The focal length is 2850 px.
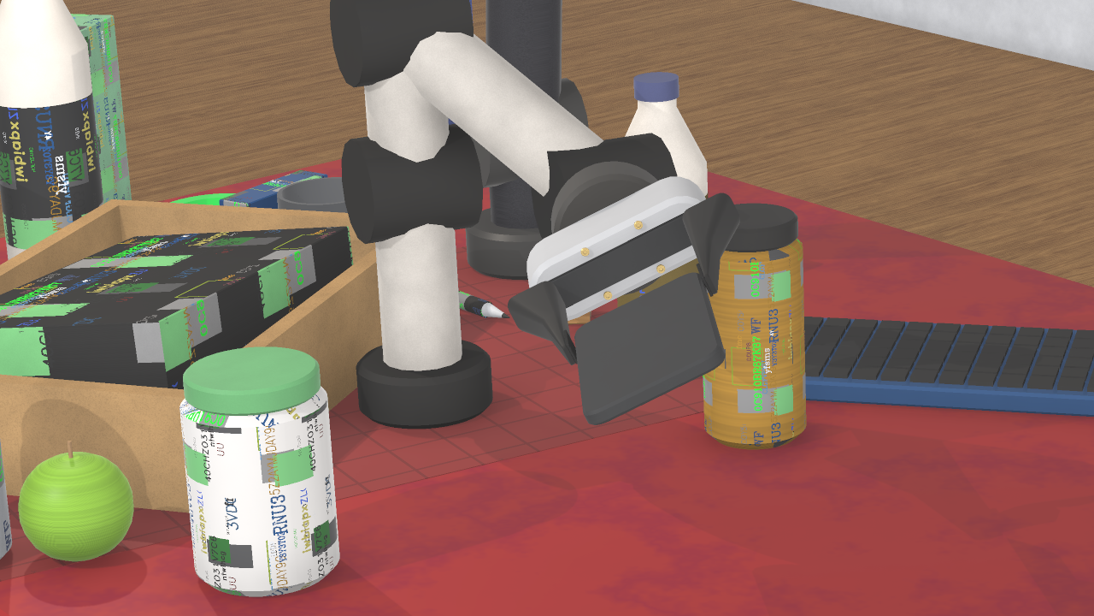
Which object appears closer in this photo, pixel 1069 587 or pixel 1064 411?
pixel 1069 587

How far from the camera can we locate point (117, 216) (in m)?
2.113

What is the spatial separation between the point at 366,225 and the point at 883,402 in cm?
35.4

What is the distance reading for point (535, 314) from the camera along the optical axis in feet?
5.176

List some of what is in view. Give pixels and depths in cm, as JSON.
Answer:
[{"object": "jar", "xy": [759, 334], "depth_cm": 175.8}, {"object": "box", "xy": [163, 303], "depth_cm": 180.1}]

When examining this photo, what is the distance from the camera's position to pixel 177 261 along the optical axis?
1949 millimetres

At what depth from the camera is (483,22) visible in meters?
5.891

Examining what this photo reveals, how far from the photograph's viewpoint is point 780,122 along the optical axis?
16.462 feet

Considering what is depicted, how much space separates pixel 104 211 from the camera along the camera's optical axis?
6.885 feet

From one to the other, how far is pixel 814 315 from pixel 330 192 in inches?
15.21

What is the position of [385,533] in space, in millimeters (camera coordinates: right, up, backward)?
(-96, -134, -1689)

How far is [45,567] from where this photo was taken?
1664mm

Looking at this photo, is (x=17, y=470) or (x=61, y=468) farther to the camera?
(x=17, y=470)

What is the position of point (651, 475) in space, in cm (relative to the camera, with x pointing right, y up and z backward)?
(6.5, -10.3, -175.7)

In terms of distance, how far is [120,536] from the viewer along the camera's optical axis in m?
1.659

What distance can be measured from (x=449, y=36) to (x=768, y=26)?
399.9cm

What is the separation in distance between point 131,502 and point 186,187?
317.3 centimetres
